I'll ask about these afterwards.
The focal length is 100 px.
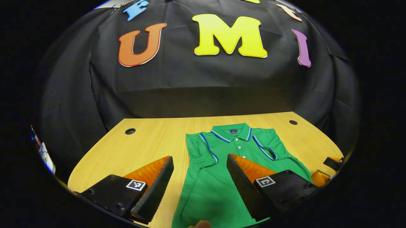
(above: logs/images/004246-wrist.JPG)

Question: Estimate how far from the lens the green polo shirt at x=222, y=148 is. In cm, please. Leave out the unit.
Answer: 31.5

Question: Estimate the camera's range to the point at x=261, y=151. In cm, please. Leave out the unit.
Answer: 28.1

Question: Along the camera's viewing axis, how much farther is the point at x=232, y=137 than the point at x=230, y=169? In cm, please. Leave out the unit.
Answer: 23.8

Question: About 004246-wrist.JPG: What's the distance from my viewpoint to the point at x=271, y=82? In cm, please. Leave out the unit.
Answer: 39.8

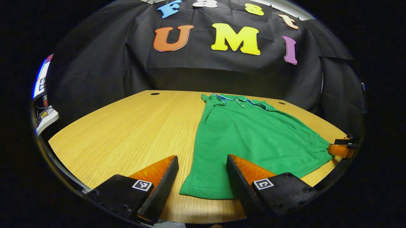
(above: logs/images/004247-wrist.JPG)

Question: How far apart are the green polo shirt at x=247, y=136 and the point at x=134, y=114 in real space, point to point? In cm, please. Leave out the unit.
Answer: 34.1

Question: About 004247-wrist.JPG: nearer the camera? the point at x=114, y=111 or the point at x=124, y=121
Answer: point at x=124, y=121

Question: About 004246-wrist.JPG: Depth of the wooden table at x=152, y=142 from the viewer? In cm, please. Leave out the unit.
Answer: 35.5

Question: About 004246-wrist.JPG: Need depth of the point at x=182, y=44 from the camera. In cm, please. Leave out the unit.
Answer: 32.0

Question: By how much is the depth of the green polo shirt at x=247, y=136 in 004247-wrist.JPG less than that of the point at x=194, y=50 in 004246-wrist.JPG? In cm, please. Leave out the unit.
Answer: 13.0

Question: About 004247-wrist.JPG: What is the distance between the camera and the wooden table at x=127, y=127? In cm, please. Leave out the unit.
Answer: 21.3

